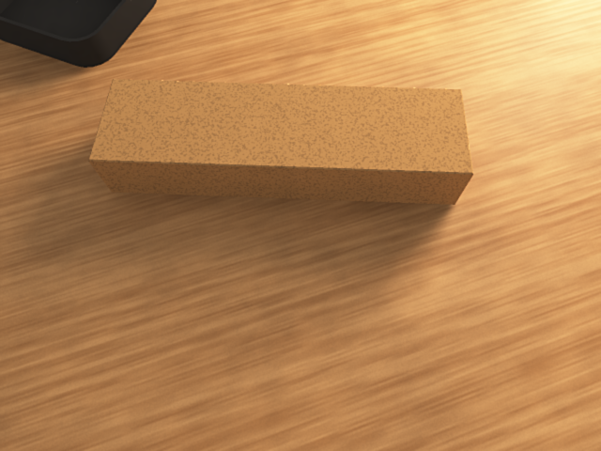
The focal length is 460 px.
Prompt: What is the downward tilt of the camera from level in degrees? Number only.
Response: 64

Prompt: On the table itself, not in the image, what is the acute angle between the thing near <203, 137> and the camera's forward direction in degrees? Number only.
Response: 86

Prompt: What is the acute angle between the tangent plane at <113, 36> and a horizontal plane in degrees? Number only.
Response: 90

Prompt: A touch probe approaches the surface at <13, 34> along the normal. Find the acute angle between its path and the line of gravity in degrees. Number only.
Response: 90

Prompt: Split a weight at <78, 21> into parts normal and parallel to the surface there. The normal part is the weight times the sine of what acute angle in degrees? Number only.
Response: 90

